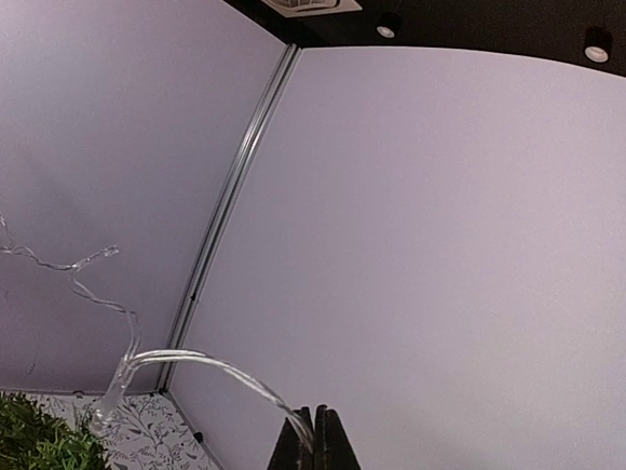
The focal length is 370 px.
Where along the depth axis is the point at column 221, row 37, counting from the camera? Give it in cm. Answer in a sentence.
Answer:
The camera sees the point at column 221, row 37 at a depth of 69.7 cm.
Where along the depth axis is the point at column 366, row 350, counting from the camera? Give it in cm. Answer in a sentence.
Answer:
The camera sees the point at column 366, row 350 at a depth of 54.8 cm.
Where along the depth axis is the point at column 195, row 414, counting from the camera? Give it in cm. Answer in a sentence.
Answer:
The camera sees the point at column 195, row 414 at a depth of 78.9 cm.
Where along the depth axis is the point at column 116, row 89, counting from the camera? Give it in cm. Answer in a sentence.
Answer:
The camera sees the point at column 116, row 89 at a depth of 59.2 cm.
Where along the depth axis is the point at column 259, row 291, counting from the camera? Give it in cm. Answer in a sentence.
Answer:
The camera sees the point at column 259, row 291 at a depth of 72.7 cm.
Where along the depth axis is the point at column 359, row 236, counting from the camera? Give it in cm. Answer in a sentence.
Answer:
The camera sees the point at column 359, row 236 at a depth of 59.9 cm.
